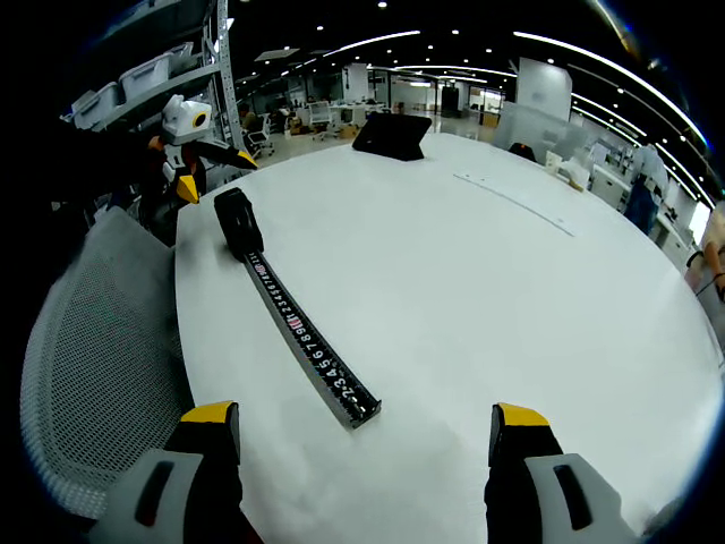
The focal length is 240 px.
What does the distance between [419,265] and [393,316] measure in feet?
0.239

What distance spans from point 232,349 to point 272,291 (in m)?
0.072

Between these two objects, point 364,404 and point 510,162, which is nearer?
point 364,404

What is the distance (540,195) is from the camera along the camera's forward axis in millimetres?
388

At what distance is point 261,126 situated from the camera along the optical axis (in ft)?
12.637

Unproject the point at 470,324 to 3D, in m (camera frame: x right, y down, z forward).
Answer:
(0.095, 0.034, 0.199)

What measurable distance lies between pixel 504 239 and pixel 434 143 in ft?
1.698

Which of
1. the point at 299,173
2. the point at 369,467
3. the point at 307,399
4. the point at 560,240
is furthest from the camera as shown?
the point at 299,173

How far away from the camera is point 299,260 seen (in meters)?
0.270

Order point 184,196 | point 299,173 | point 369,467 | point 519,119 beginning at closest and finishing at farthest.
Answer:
point 369,467
point 184,196
point 299,173
point 519,119

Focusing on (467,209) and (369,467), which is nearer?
(369,467)

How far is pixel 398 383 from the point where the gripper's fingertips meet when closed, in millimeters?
49

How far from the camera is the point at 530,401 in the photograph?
14.3 centimetres

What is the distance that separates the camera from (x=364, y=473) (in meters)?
0.124

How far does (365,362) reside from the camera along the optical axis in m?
0.183

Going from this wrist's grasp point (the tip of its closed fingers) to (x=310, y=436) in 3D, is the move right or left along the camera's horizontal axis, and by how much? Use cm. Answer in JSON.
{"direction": "left", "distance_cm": 4.2}

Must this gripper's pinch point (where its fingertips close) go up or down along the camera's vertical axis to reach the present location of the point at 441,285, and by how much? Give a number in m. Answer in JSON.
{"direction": "up", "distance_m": 0.064}

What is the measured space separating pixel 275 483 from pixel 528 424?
15.9 cm

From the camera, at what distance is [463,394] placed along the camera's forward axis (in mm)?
157

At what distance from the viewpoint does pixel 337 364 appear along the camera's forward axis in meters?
0.173

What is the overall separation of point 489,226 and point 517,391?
0.236 meters

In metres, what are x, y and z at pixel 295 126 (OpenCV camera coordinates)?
(-1.514, -3.508, 4.218)

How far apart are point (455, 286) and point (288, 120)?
5721 millimetres

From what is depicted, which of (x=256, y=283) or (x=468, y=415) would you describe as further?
(x=256, y=283)

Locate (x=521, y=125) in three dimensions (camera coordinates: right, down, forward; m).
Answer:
(0.732, -0.756, 0.745)

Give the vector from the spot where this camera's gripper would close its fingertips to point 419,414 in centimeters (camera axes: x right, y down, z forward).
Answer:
(3.5, 2.9, 2.5)

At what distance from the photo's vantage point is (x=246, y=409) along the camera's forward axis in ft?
0.507
